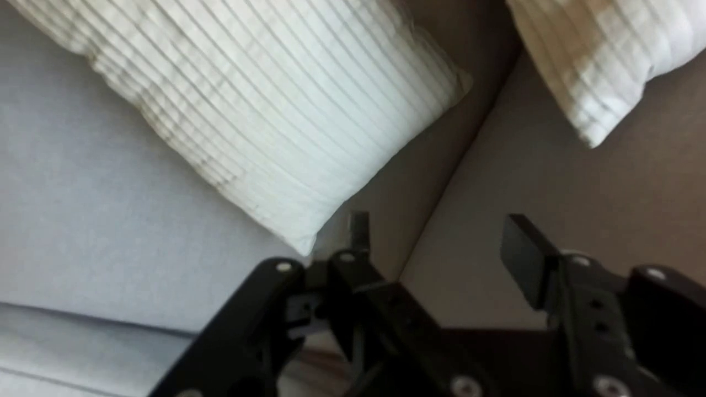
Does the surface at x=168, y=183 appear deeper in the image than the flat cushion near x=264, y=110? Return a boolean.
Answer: true
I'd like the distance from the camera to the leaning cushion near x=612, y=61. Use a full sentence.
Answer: The leaning cushion near x=612, y=61 appears at a camera distance of 10 inches.
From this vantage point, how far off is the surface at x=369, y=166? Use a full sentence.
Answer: Seen from the camera, the surface at x=369, y=166 lies at a depth of 17 inches.
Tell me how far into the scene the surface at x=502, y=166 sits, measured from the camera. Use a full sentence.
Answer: The scene depth at the surface at x=502, y=166 is 16 inches.
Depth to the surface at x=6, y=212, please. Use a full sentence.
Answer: The surface at x=6, y=212 is at a depth of 20 inches.
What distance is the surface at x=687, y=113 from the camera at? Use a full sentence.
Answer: From the lens, the surface at x=687, y=113 is about 11 inches away.
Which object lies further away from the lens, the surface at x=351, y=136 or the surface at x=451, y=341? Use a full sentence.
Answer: Of the surface at x=351, y=136 and the surface at x=451, y=341, the more remote from the camera is the surface at x=351, y=136.
